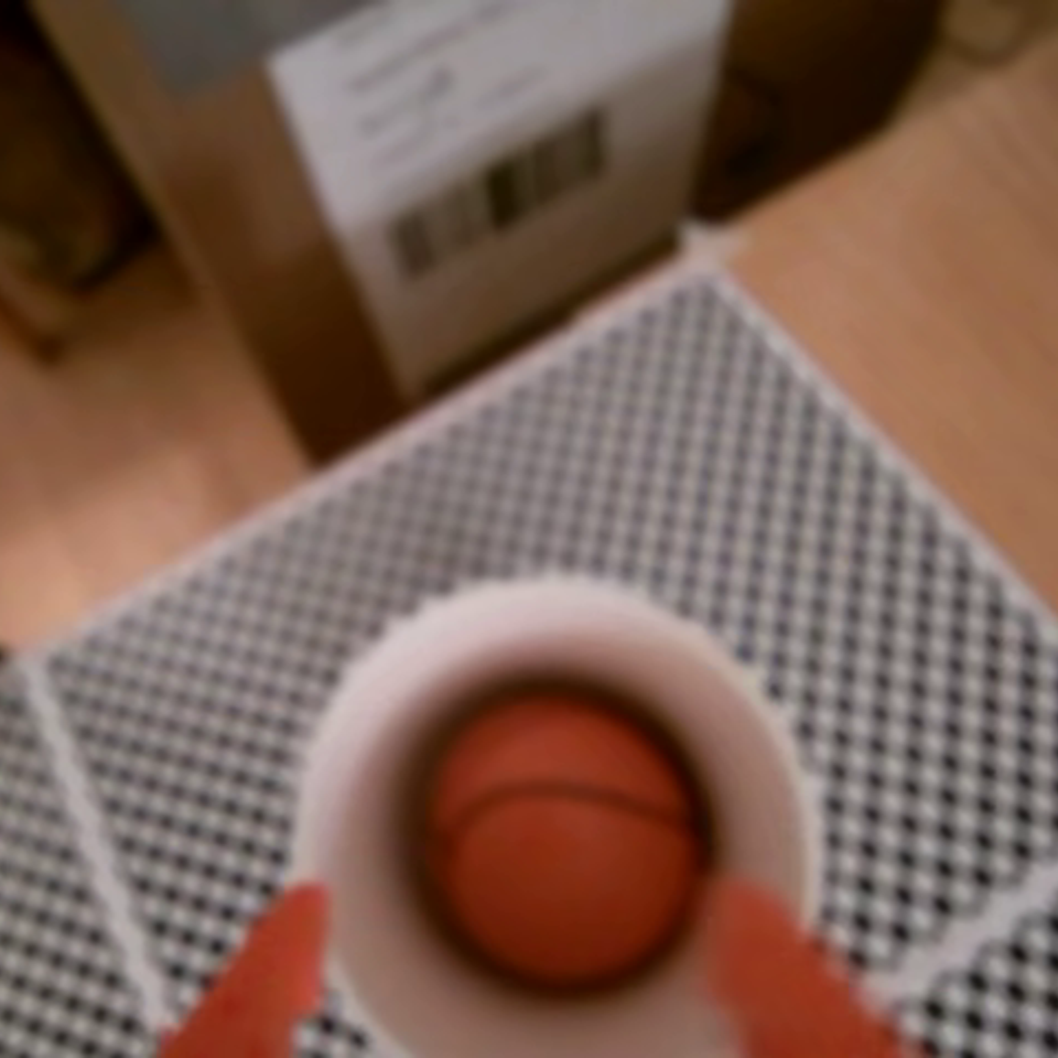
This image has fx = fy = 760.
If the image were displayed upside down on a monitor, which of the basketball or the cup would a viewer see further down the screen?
the basketball

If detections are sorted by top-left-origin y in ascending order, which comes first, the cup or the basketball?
the basketball

